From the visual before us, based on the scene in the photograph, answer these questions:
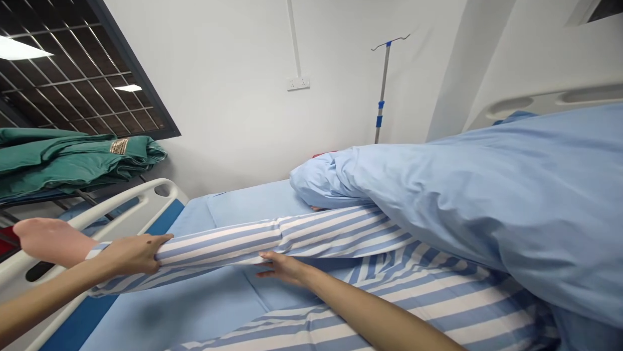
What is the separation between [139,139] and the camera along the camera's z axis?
74.2 cm

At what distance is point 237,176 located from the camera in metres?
1.09

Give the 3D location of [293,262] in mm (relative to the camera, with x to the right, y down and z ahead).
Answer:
(-37, 229, 312)

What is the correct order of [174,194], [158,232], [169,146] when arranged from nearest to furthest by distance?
[158,232] < [174,194] < [169,146]

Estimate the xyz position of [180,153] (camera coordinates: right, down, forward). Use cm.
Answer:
(-96.8, -21.9, 96.2)

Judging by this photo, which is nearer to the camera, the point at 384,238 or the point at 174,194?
the point at 384,238

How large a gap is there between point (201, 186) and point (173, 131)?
566 mm

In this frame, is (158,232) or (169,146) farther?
(169,146)

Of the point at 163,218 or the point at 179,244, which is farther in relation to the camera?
the point at 163,218

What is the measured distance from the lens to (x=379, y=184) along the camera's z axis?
1.291 feet

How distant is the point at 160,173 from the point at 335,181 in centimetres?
127.7

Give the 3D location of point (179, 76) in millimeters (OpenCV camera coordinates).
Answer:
(-919, -926, 908)

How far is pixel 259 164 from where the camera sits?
1.12m

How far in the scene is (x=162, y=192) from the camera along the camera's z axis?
40.31 inches

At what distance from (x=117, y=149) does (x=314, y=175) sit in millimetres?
1049

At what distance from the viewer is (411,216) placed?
0.34m

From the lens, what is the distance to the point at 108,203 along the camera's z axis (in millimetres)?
324

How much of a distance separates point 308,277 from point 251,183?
95.1 centimetres

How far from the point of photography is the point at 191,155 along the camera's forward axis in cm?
98.9

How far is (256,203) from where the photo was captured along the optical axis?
0.71 m

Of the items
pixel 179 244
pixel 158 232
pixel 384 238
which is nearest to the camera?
pixel 179 244

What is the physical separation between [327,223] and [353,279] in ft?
0.57

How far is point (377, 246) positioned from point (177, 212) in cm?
82.9
